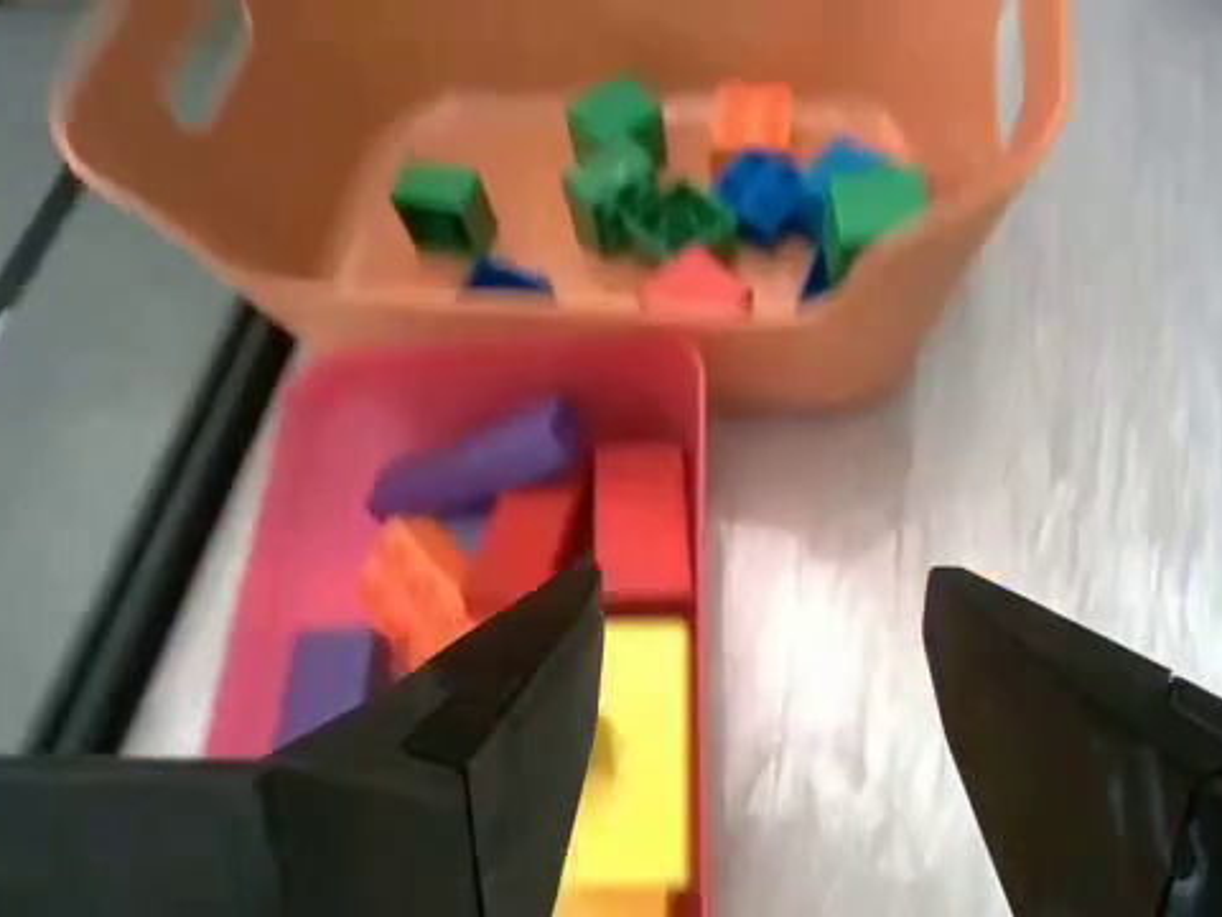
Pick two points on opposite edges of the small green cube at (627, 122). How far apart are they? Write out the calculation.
Real size ≈ 3.7 cm
Opposite edges: (568, 122), (663, 122)
Size in the image = 663 − 568 = 95 px
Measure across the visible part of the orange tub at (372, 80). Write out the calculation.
Real size ≈ 22.9 cm
Opposite edges: (120, 203), (1004, 203)
Size in the image = 1004 − 120 = 884 px
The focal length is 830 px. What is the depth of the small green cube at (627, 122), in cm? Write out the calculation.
Distance from the camera = focal length × real size ÷ size in the image = 830 × 3.7 ÷ 95 = 32.3 cm
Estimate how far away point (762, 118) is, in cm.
33.2
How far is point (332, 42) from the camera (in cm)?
32.6
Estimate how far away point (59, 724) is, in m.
0.26
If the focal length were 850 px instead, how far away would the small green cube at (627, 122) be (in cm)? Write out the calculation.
Distance from the camera = focal length × real size ÷ size in the image = 850 × 3.7 ÷ 95 = 33.1 cm
